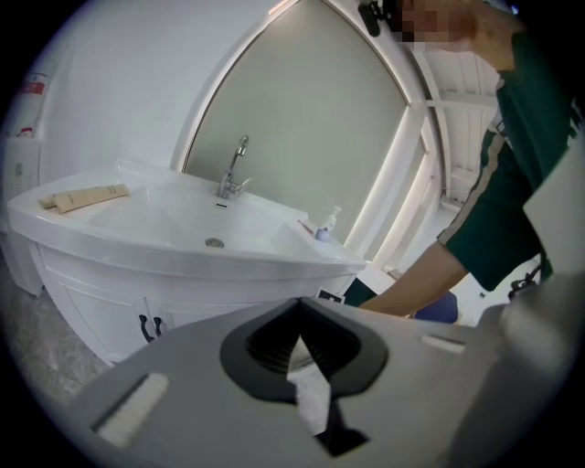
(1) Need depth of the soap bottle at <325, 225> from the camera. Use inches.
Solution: 23.6 inches.
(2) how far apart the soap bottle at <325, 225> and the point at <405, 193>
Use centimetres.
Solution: 204.7 centimetres.
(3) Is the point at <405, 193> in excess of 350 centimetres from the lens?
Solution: No.
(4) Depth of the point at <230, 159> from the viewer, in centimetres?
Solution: 66.8 centimetres.
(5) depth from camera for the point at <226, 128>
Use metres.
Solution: 0.583 metres.
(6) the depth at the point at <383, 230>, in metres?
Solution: 1.894 metres.
